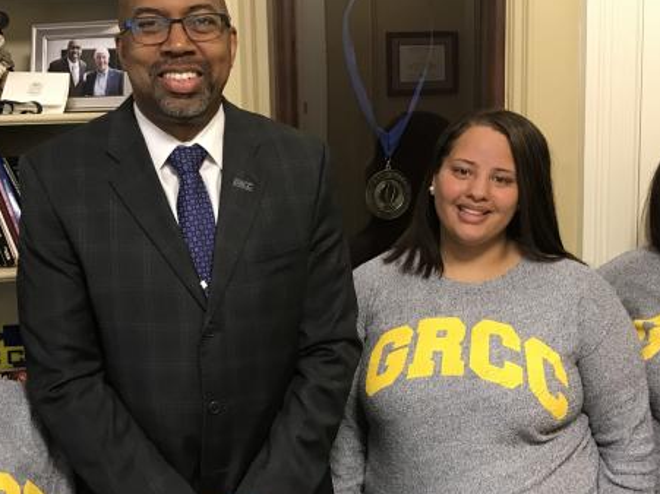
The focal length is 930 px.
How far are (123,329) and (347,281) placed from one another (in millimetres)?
370

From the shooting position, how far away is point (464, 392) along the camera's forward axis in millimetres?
1476

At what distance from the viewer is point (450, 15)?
6.86ft

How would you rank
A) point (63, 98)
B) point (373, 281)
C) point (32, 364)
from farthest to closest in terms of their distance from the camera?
point (63, 98)
point (373, 281)
point (32, 364)

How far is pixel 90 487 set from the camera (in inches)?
55.3

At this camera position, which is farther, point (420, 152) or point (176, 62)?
point (420, 152)

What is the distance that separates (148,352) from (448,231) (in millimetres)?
570

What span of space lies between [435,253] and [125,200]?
1.83ft

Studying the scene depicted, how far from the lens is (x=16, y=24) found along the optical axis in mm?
2134

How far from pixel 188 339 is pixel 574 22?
1265 mm

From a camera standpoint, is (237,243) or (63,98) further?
(63,98)

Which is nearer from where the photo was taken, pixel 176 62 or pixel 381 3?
pixel 176 62

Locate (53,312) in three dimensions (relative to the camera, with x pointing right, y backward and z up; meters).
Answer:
(-0.41, -1.36, -0.10)

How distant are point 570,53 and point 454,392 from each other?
101cm

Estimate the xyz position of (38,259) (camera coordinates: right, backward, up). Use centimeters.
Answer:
(-43, -138, -2)

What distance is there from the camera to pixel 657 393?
5.35 ft

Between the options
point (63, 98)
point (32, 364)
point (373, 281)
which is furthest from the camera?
point (63, 98)

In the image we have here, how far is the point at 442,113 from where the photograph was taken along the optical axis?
210cm

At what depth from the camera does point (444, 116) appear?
6.90 ft

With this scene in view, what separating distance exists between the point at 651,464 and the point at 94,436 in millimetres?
917

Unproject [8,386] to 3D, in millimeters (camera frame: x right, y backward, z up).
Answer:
(-518, -1480, -225)

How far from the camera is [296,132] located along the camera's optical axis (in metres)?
1.54

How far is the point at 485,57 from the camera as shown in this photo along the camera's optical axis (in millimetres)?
2106
